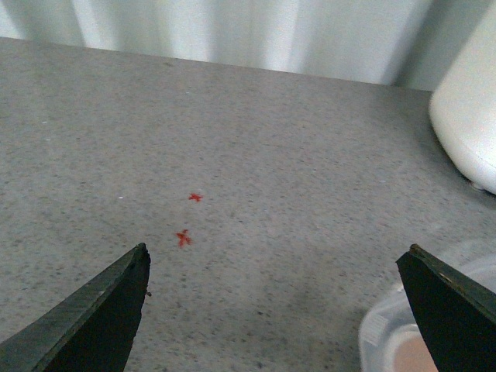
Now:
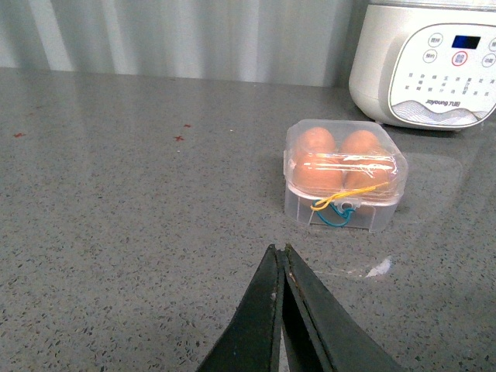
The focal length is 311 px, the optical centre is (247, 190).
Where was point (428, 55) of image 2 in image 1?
out of view
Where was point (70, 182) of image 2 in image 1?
out of view
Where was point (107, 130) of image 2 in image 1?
[65, 212]
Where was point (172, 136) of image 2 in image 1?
[172, 231]
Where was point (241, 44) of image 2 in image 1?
[270, 18]
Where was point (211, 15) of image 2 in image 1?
out of view
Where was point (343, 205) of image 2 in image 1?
out of view
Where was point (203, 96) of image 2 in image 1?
[214, 107]
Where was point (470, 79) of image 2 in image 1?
out of view
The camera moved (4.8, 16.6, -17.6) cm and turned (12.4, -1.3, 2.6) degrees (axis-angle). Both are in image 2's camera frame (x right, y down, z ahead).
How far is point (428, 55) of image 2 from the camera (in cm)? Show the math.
Match in image 1: out of view, so can't triangulate
Depth: about 40.1 cm
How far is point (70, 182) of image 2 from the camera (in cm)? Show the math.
Match in image 1: out of view, so can't triangulate
Depth: about 31.4 cm
